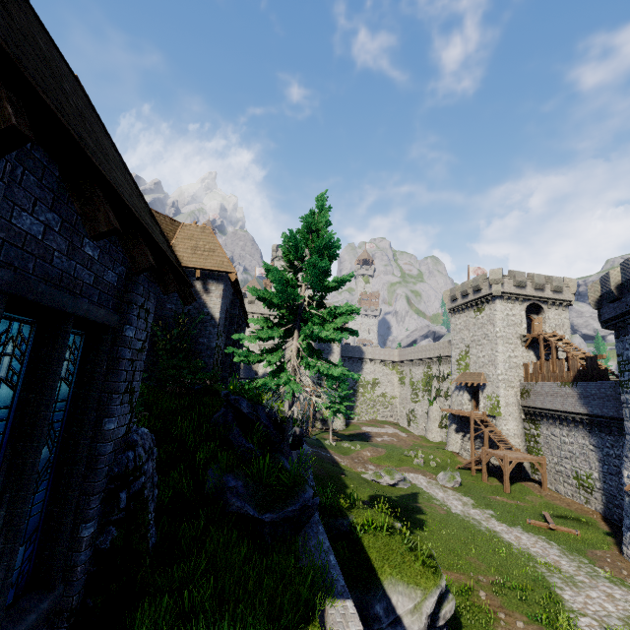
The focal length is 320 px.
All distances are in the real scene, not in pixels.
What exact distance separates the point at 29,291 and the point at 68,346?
1399mm

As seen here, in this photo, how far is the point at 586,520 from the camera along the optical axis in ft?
76.6

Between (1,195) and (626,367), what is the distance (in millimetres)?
28321

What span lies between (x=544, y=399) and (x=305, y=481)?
3275 cm

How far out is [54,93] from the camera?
3244mm

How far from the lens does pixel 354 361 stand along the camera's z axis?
6925cm

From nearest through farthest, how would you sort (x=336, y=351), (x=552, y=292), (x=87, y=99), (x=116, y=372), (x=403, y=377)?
(x=116, y=372) → (x=87, y=99) → (x=552, y=292) → (x=336, y=351) → (x=403, y=377)

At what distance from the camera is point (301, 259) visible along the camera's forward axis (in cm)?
1191

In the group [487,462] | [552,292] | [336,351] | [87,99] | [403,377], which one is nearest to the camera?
[87,99]

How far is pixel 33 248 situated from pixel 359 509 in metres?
14.1

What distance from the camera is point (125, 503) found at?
5.27m

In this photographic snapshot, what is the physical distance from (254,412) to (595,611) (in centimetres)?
1758

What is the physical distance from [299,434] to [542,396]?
30.9 m

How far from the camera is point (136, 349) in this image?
5.64 m

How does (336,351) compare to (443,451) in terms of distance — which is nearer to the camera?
(443,451)

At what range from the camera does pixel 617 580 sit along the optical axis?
16.3 m

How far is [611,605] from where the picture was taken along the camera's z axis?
1419 cm

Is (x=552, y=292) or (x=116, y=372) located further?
(x=552, y=292)

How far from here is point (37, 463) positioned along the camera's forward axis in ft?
11.6

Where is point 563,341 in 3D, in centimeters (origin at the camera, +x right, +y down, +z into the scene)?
(2569, 270, 3256)

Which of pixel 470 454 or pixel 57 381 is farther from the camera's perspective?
pixel 470 454

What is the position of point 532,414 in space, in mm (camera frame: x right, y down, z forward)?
(23493, 10814, 34094)

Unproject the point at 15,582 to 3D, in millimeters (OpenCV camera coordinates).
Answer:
(-3535, 3152, 3715)
